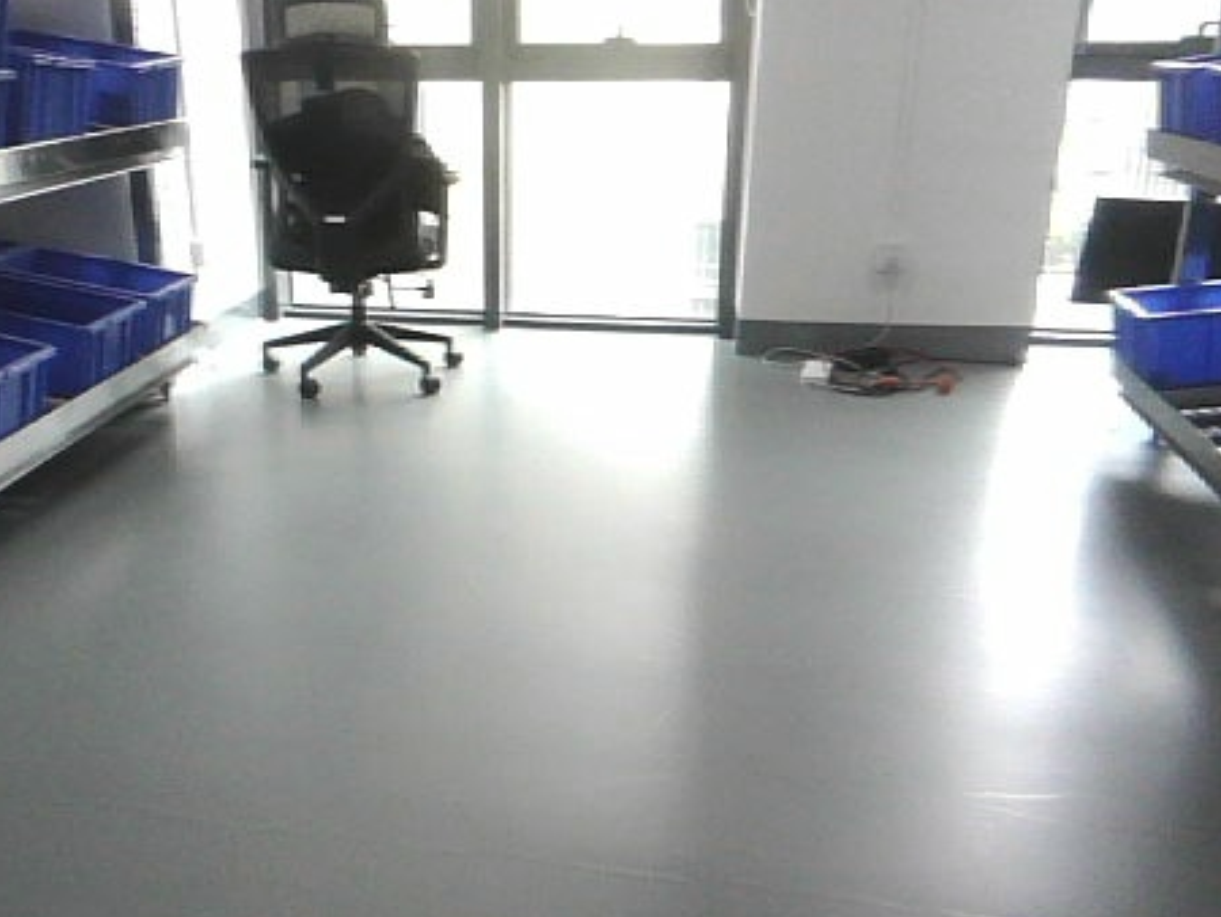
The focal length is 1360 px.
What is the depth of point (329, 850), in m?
1.79
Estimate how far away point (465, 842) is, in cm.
180.4
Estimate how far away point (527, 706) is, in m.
2.16
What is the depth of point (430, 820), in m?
1.85
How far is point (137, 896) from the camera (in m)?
1.68
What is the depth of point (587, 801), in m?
1.89
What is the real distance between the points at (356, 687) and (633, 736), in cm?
47.3
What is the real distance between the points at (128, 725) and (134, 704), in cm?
5.8
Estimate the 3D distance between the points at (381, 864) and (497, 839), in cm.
15.8
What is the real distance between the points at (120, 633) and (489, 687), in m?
0.67
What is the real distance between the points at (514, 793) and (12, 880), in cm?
68.0
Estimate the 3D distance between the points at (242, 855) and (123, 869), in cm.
15.2
